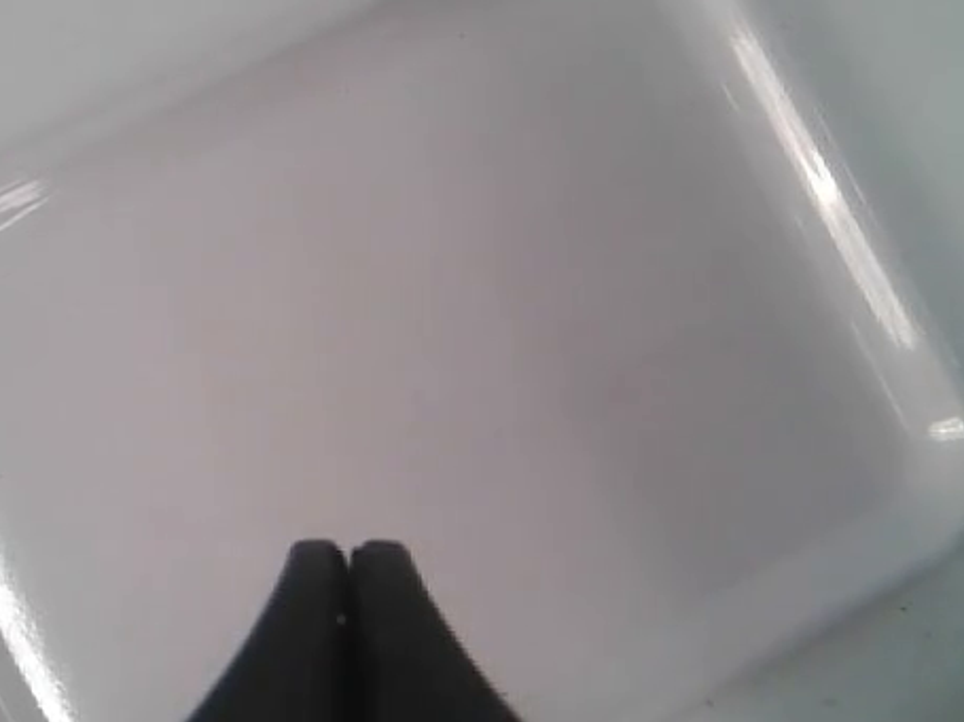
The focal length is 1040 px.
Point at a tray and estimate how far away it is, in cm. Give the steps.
Pixel: (401, 303)
Edges: (231, 79), (498, 686)
Size in pixels = sqrt((498 - 231)^2 + (686 - 79)^2) = 663 px
Actual size: about 17.1 cm
Depth = focal length * actual size / size in pixels = 1040 * 17.1 / 663 = 26.8 cm
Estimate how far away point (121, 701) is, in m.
0.26
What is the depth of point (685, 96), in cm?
27.6
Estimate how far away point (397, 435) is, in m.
0.27
